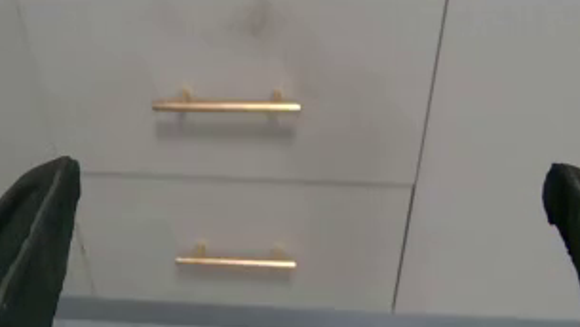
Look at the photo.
real distance pixel (25, 151) to pixel (217, 156): 22.1 centimeters
real distance pixel (67, 42) to pixel (409, 126): 35.3 centimeters
real distance pixel (181, 265) to pixel (563, 113): 47.7 centimeters
depth of pixel (236, 288): 80.8 centimeters
pixel (563, 113) depth value: 64.0 centimeters
pixel (217, 156) distance from viewpoint: 68.2 centimeters
closest between pixel (181, 265) and pixel (67, 42): pixel (67, 42)
pixel (25, 151) range from camera: 69.8 centimeters
